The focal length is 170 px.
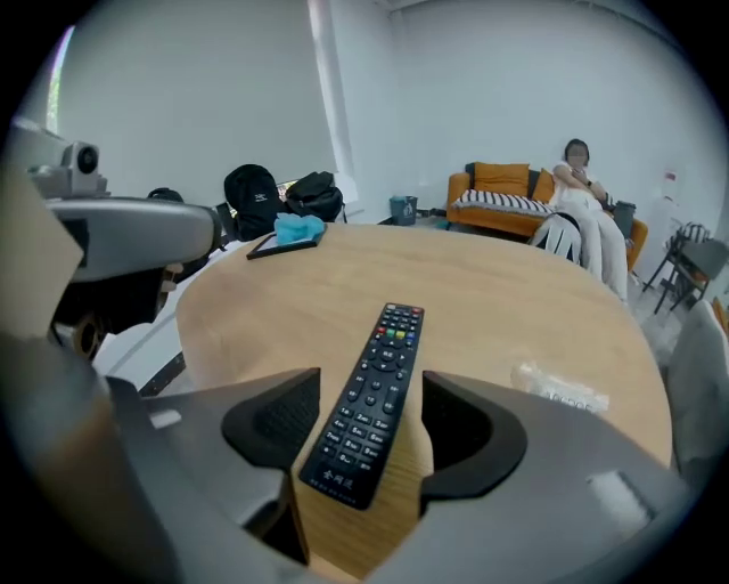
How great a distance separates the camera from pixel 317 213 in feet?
3.23

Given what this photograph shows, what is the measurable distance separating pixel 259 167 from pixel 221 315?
99.0 cm

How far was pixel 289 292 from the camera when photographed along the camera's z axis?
0.26m

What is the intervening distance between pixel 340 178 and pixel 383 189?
1.631 ft

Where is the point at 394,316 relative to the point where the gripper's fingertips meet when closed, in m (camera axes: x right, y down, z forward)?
(0.037, -0.024, 0.070)

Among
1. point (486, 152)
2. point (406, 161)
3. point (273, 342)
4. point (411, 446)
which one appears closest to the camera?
point (411, 446)

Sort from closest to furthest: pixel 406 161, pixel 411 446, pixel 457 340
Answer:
pixel 411 446 < pixel 457 340 < pixel 406 161

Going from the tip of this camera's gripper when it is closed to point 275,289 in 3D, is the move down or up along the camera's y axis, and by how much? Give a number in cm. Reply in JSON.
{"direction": "up", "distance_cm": 5.3}

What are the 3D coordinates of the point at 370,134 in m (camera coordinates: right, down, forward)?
(0.041, -1.351, 1.187)

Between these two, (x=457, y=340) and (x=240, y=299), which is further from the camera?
(x=240, y=299)

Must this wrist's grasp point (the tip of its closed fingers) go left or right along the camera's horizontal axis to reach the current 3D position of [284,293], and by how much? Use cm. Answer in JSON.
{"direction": "left", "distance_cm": 12.6}

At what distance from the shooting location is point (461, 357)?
0.464 feet

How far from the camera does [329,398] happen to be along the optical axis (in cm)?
13.0

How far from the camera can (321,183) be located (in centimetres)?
98.4

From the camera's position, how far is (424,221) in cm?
189.1

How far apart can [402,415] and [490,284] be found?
0.684ft

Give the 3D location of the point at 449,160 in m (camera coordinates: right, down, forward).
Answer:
(0.926, -1.435, 1.526)

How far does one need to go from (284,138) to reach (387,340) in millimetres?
1392

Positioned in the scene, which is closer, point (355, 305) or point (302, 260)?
point (355, 305)

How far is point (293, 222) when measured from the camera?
426 millimetres

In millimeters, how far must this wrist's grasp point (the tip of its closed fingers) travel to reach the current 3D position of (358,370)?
28

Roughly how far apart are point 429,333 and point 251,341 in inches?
8.43

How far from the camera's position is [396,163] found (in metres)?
1.59

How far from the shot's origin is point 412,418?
110 millimetres

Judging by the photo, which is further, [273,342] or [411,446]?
[273,342]

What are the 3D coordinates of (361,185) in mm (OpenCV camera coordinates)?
(-37, -883, 1323)

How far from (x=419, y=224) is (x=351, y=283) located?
6.092 ft
